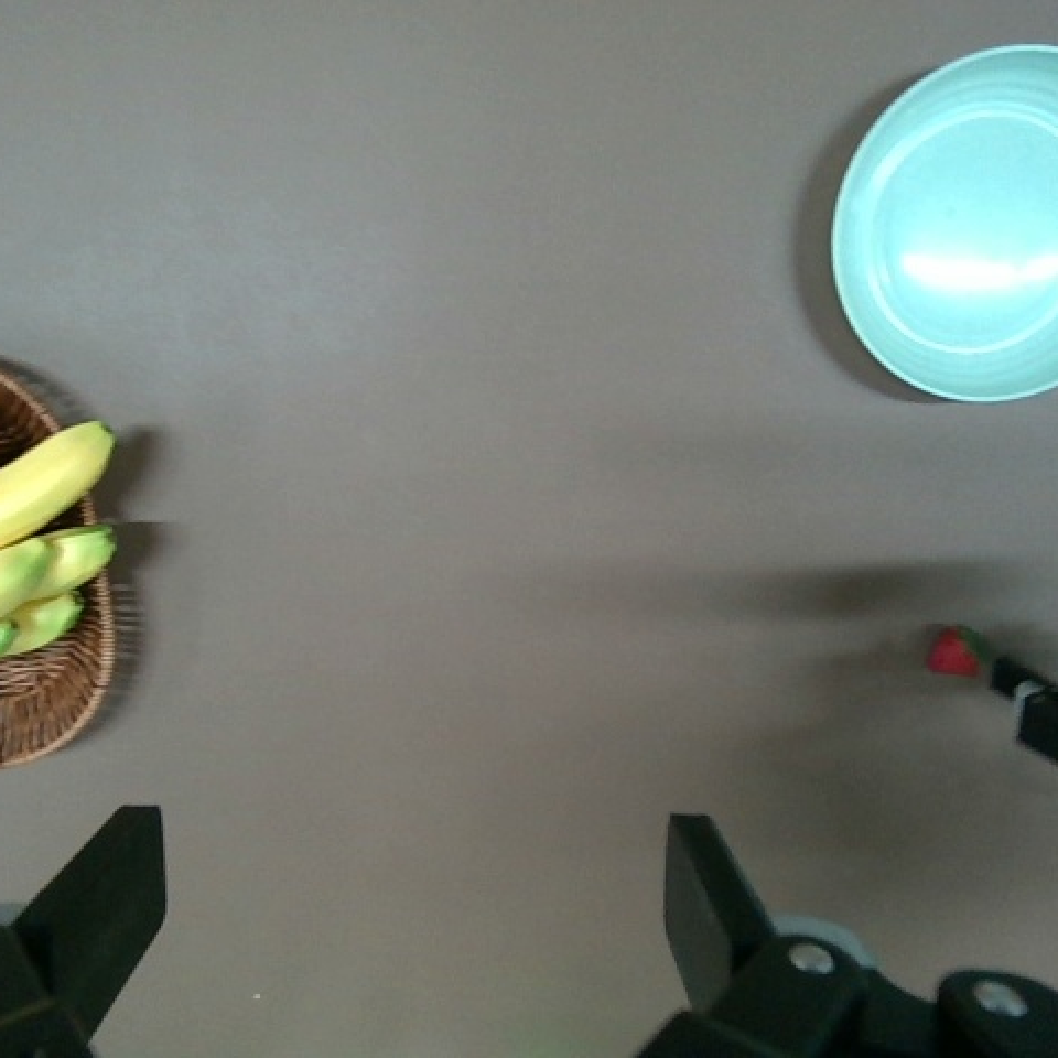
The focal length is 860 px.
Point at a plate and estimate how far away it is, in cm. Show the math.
Position in the image: (999, 232)
Opposite edges: (999, 49), (999, 400)
Apparent span = 400 - 49 = 351 px
Real span: about 19.6 cm
Depth = focal length * real span / apparent span = 860 * 19.6 / 351 = 48.0 cm
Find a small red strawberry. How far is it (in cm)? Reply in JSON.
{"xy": [959, 651], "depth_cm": 55.1}
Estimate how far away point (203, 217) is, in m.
0.53
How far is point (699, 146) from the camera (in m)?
0.51
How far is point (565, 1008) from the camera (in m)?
0.64
